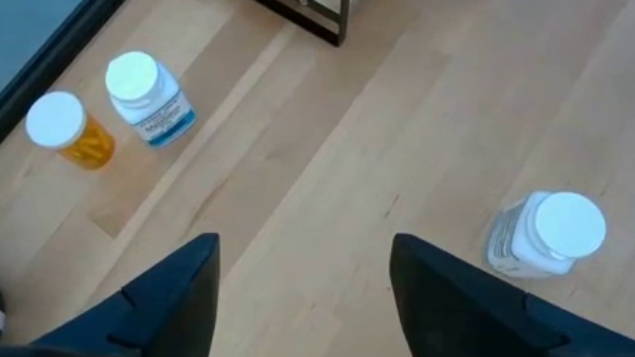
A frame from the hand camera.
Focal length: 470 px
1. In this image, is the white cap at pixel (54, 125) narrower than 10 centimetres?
yes
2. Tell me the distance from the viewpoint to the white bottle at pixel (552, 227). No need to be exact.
Depth: 27 centimetres.
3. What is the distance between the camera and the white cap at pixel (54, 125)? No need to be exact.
I'd say 35 centimetres.
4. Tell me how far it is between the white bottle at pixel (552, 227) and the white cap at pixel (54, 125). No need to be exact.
My estimate is 34 centimetres.
